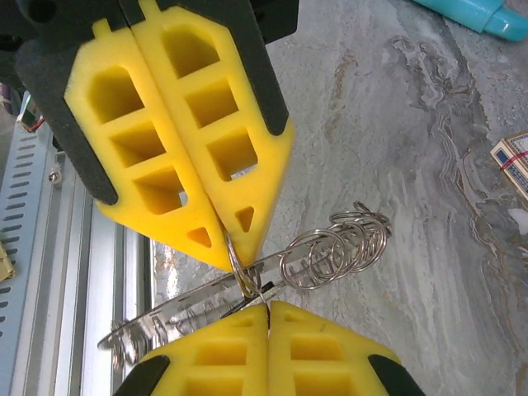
* **planar TCP move to the pen @ (474,12) (centimetres):** right by 21.3; up by 10.4
* **tool tip to the pen @ (474,12) along axis (centimetres):** 30.4
